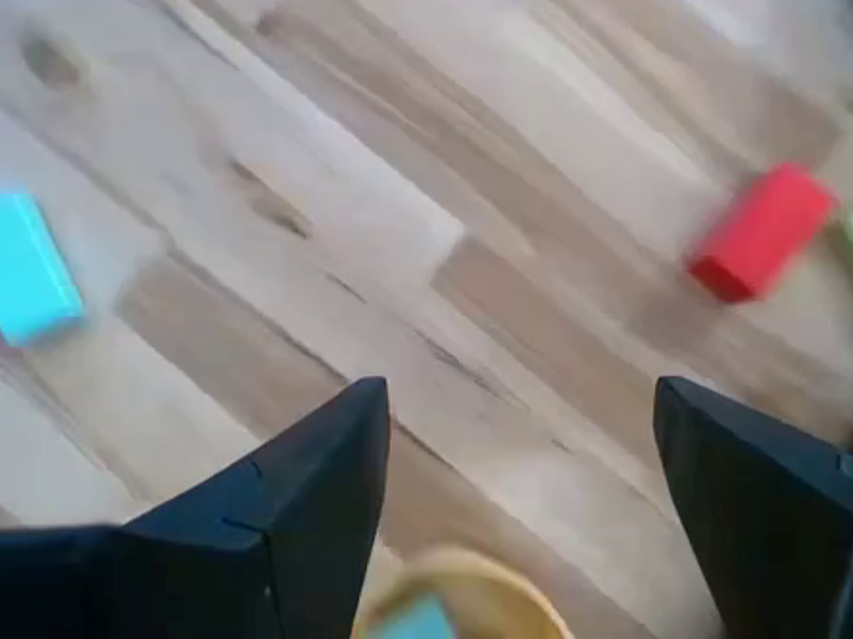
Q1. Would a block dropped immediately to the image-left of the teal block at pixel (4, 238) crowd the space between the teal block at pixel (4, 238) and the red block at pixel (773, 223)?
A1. no

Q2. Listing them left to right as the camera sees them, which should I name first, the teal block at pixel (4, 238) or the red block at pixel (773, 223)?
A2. the teal block

